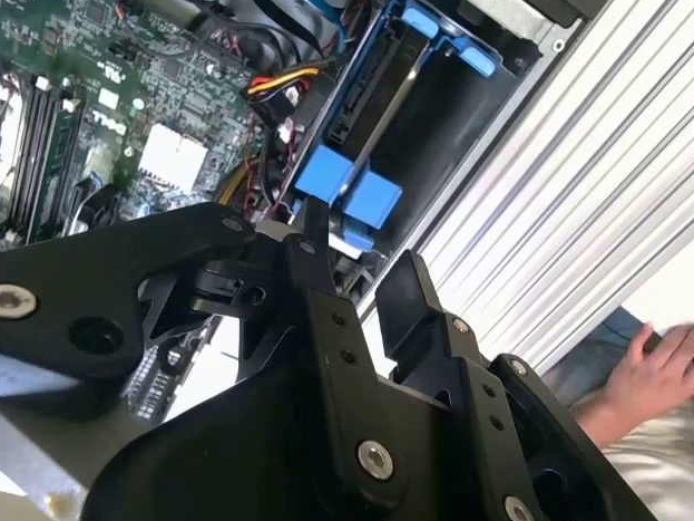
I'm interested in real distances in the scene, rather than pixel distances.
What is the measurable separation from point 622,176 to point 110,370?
43.8 cm

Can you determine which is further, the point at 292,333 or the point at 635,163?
the point at 635,163

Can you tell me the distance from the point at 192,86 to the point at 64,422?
12.59 inches

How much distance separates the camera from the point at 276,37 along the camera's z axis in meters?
0.32

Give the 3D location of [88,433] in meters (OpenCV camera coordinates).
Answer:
(-0.037, 0.025, 0.062)

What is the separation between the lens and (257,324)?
0.349 feet

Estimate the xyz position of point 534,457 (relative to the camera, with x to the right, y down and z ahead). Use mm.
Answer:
(42, 44, 98)

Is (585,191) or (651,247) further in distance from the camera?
(651,247)

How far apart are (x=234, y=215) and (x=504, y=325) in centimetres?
42.3

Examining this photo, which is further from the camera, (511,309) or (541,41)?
(511,309)

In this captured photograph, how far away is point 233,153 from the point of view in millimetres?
356

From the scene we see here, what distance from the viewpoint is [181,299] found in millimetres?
97

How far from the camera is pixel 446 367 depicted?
101 mm

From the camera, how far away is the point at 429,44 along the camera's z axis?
201 millimetres

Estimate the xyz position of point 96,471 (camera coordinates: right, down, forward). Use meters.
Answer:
(-0.034, 0.028, 0.059)

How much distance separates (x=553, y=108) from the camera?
360 mm

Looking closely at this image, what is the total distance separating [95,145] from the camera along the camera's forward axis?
35.5cm

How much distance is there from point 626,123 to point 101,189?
0.43 metres

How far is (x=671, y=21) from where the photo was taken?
1.079ft

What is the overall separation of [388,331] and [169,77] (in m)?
0.29

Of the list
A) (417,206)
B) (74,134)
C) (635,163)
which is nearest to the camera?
(417,206)

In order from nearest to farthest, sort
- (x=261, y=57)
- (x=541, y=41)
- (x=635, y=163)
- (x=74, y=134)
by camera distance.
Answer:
1. (x=541, y=41)
2. (x=261, y=57)
3. (x=74, y=134)
4. (x=635, y=163)

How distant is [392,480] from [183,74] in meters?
0.34
